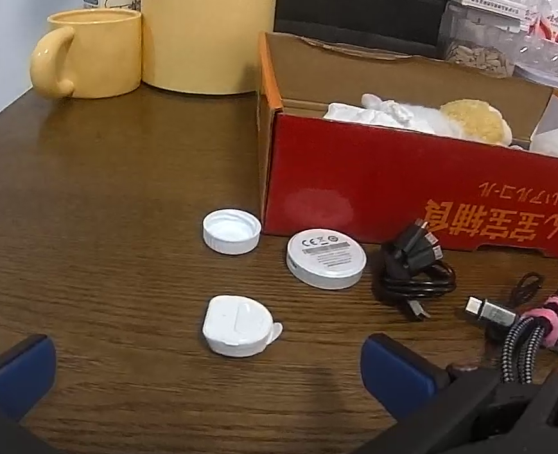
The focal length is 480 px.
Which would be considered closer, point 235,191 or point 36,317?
point 36,317

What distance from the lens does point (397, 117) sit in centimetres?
31.2

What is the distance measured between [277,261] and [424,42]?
451 millimetres

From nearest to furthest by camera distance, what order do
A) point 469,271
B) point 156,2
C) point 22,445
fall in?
point 22,445, point 469,271, point 156,2

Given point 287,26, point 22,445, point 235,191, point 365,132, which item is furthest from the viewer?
point 287,26

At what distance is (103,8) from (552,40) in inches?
25.33

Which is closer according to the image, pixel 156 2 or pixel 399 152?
pixel 399 152

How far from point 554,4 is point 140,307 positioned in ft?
2.479

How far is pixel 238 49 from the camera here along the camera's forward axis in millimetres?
436

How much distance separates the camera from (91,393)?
0.161 metres

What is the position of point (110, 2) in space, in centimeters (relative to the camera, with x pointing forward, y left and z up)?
(46.9, 18.1, 25.1)

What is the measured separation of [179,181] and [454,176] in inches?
6.69

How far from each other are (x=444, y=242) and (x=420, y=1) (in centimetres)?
40.4

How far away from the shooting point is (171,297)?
213 mm

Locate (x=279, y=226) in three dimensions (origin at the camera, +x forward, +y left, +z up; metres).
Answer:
(0.260, 0.000, 0.000)

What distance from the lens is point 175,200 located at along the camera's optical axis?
284 millimetres

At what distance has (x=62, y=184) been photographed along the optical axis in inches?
11.11

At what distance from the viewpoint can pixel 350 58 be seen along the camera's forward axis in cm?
42.6

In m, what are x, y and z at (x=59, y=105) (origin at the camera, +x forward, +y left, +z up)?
(0.402, 0.201, 0.114)

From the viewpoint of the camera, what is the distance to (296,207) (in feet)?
0.829

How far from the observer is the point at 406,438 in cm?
7.3

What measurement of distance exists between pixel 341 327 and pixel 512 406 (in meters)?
0.127

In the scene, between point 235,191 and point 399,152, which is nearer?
point 399,152
